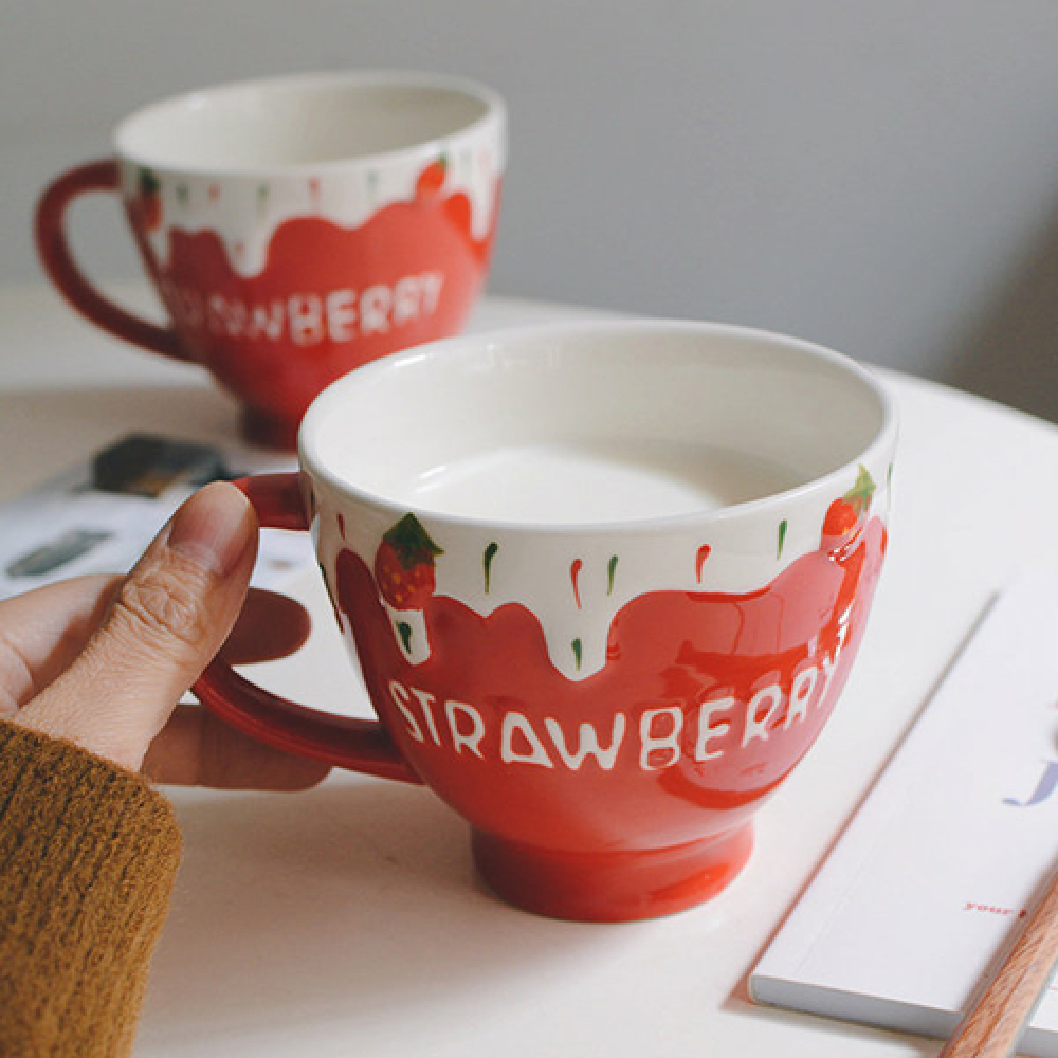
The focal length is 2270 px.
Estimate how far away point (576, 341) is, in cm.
49.6
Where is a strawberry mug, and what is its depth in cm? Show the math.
Position in the image: (591, 593)
Edge pixels: (324, 758), (889, 403)
Span in pixels = √((889 − 324)² + (758 − 403)²) = 667 px
True span ≈ 12.8 cm
Distance = focal length × true span / span in pixels = 2270 × 12.8 / 667 = 43.6 cm
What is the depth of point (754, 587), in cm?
41.0
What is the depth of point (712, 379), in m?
0.492
